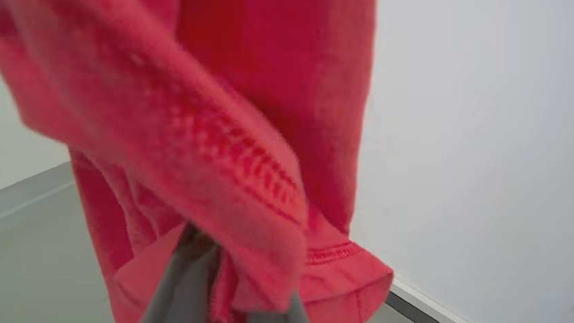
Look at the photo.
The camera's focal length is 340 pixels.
Operator: Checking: how far is pixel x=457, y=17 from pixel x=456, y=153 in inches?
Robot: 7.3 inches.
Operator: Given 8 inches, is pixel x=564, y=154 nearer the camera than that? Reply YES or NO.
Robot: NO.
Operator: From the camera's point of view, is pixel x=546, y=304 more than 13 inches away? Reply YES or NO.
Robot: YES.
Operator: I need to know which is nearer the camera, pixel x=448, y=46 or pixel x=2, y=160.
Robot: Pixel x=448, y=46.
Operator: From this vantage point, how far off is pixel x=456, y=153 in inches?
Robot: 20.6 inches.
Operator: What distance separates pixel x=455, y=92 from the camera in inches?
Robot: 19.3 inches.
Operator: distance from camera to pixel x=457, y=17 in inches?
Robot: 17.9 inches.
Operator: In the actual world, pixel x=546, y=304 is how far from pixel x=455, y=92 in inches?
Robot: 13.3 inches.
